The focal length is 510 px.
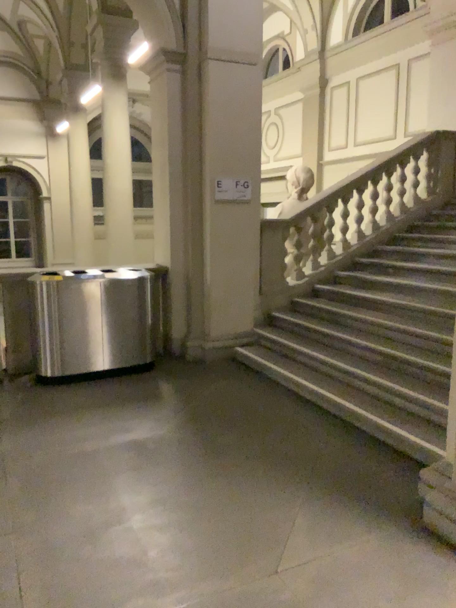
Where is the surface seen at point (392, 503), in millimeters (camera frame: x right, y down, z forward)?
(894, 1118, 2754)

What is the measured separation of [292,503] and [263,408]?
1404 millimetres

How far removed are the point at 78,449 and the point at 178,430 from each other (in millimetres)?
713

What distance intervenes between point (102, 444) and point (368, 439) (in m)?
1.84

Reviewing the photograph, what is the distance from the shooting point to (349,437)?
3.59m

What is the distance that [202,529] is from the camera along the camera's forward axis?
2520 mm

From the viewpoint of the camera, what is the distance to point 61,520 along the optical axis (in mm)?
2602

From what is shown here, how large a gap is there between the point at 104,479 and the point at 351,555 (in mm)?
1457

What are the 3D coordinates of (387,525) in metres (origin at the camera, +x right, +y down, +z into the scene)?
(0.81, 1.15, 2.57)

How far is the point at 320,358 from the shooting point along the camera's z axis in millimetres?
4738

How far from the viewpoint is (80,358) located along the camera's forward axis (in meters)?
4.82

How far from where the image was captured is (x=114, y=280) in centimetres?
482

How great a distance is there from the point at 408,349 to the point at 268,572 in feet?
8.55

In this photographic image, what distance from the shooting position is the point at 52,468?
10.3ft

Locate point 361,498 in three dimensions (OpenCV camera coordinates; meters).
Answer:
(0.74, 1.11, 2.80)

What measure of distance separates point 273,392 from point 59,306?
82.2 inches

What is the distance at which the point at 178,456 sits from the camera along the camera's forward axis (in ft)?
10.8

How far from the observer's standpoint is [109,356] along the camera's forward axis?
4934mm
